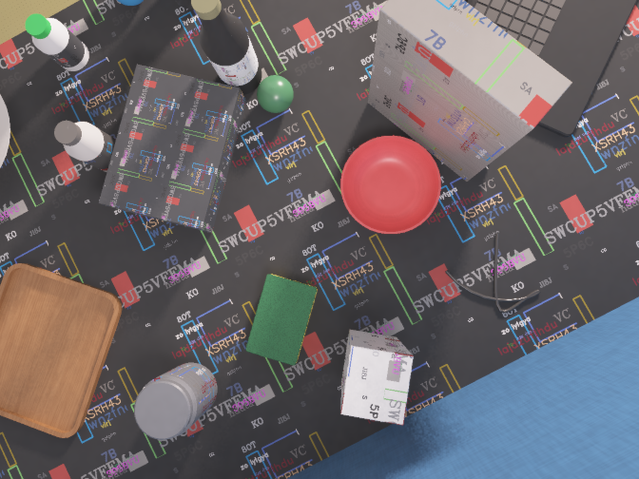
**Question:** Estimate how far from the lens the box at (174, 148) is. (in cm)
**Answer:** The depth of the box at (174, 148) is 78.2 cm.

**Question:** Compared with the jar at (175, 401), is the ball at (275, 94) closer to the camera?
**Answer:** No.

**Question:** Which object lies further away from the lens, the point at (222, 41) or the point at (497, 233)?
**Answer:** Measured from the camera, the farther of the point at (222, 41) and the point at (497, 233) is the point at (497, 233).

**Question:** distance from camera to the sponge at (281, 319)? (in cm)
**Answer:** The estimated depth of the sponge at (281, 319) from the camera is 78.9 cm.

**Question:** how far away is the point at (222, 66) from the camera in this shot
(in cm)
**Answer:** The camera is separated from the point at (222, 66) by 73.2 cm.

